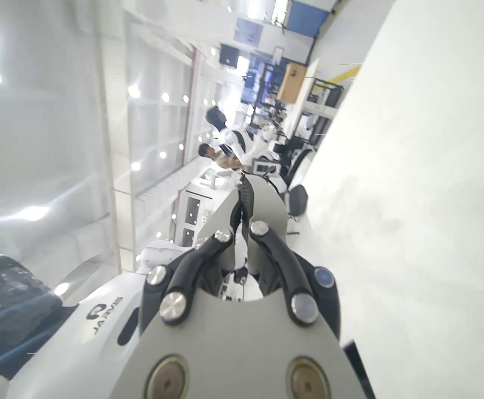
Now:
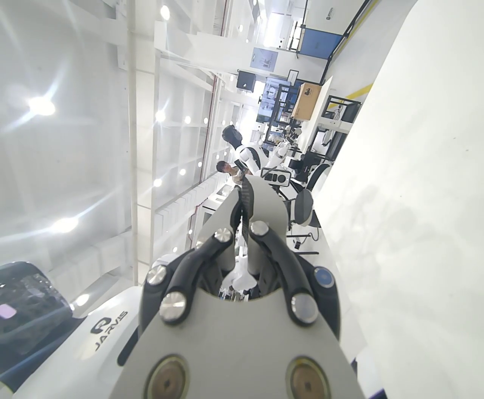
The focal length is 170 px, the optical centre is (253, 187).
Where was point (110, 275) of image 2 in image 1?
[91, 262]
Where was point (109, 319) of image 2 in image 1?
[104, 305]
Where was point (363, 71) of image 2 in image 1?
[349, 55]
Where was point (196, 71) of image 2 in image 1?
[172, 40]
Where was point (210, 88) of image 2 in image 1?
[190, 62]
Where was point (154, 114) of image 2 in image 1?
[127, 89]
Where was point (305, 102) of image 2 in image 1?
[290, 84]
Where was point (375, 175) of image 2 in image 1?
[355, 166]
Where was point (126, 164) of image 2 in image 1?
[98, 146]
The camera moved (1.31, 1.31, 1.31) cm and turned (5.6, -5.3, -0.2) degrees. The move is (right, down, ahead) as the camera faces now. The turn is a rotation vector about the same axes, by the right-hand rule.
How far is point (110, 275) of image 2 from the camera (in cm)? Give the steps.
In image 1: (91, 262)
Lens distortion: small
Without the rotation = (91, 262) rotated by (-5.6, 5.3, 0.2) degrees = (112, 275)
Parallax in x = 112 − 110 = 2 px, too small to triangulate
Depth by eye ≈ 409.1 cm
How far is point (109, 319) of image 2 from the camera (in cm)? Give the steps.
In image 1: (104, 305)
Lens distortion: small
Without the rotation = (104, 305) rotated by (-5.6, 5.3, 0.2) degrees = (120, 321)
Parallax in x = 120 − 109 = 11 px
Pixels from centre = 120 − 253 = -133 px
Depth = (focal length × move right − pixels from centre × move ahead) / parallax = (170 × 1.31 − (-133) × 1.31) / 11 = (222.7 − (-174.23)) / 11 = 396.93 / 11 = 36.1 cm
